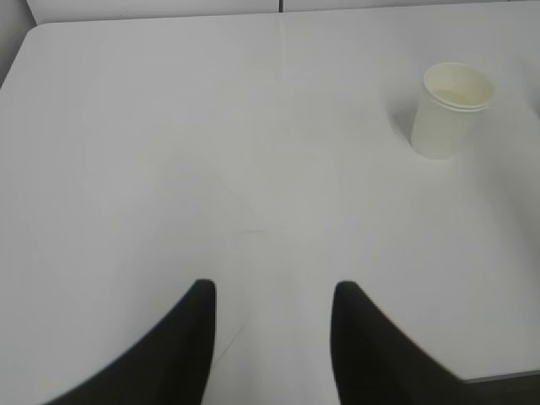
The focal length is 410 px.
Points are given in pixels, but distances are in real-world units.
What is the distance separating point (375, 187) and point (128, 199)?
263 millimetres

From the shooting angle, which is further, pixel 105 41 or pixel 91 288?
pixel 105 41

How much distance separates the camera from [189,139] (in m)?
0.498

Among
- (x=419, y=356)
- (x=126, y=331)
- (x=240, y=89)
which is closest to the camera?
(x=419, y=356)

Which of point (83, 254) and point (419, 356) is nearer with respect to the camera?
point (419, 356)

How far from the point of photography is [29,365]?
33.6cm

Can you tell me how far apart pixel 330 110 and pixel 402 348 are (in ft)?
1.533

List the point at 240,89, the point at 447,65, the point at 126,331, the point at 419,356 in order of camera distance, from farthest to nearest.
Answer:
1. the point at 240,89
2. the point at 447,65
3. the point at 126,331
4. the point at 419,356

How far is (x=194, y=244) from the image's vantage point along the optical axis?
1.328 ft

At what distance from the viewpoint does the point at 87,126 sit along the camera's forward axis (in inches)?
20.23

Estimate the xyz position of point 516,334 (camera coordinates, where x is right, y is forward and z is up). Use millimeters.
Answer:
(204, 347, -121)

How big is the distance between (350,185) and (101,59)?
16.12 inches

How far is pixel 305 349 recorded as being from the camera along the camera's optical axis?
1.117 ft

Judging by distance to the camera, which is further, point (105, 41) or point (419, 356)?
point (105, 41)

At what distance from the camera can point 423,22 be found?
0.654 meters

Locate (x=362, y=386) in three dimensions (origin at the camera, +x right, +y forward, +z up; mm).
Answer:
(20, 89, -42)

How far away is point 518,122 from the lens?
504 mm

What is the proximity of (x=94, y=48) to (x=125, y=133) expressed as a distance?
0.669 ft

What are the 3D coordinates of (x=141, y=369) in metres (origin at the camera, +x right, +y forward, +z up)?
(-0.023, 0.074, -0.032)

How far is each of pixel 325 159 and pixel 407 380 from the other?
410 millimetres

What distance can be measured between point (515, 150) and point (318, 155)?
0.727 feet

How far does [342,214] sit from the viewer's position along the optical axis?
425 millimetres

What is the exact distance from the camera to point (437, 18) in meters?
0.660
